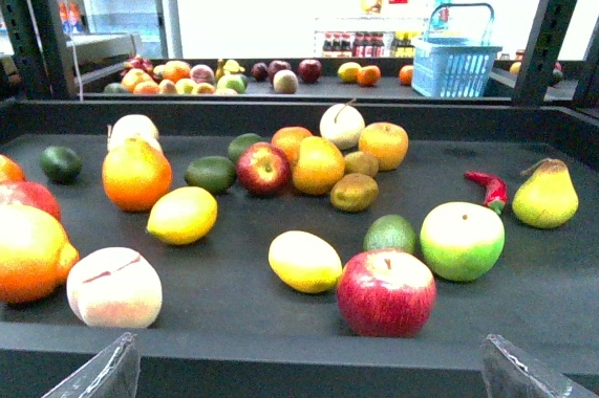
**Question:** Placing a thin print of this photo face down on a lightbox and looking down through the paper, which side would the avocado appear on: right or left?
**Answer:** left

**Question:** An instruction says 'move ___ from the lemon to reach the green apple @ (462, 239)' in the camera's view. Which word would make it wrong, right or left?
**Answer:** left

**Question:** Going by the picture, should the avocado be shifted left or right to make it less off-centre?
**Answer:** left

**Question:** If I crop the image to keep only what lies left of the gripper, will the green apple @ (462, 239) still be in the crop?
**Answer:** no

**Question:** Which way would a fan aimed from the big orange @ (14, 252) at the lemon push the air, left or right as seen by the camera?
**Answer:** right

